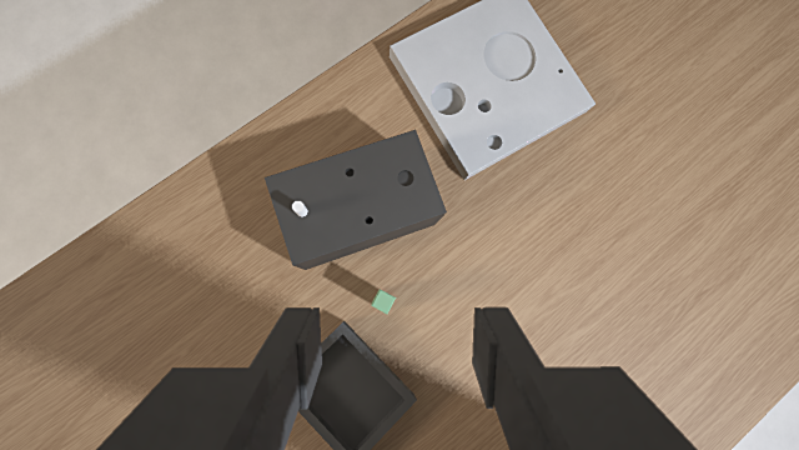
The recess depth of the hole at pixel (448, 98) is 13 mm.
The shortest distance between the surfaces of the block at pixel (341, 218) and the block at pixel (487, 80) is 36 mm.
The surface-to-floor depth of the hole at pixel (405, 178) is 5 mm.
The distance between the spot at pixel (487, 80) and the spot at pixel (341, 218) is 211 mm.
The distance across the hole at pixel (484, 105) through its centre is 14 mm.
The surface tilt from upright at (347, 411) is 90 degrees.
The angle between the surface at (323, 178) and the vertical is 90 degrees.
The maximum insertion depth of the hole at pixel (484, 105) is 12 mm.
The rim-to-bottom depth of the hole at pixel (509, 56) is 4 mm.
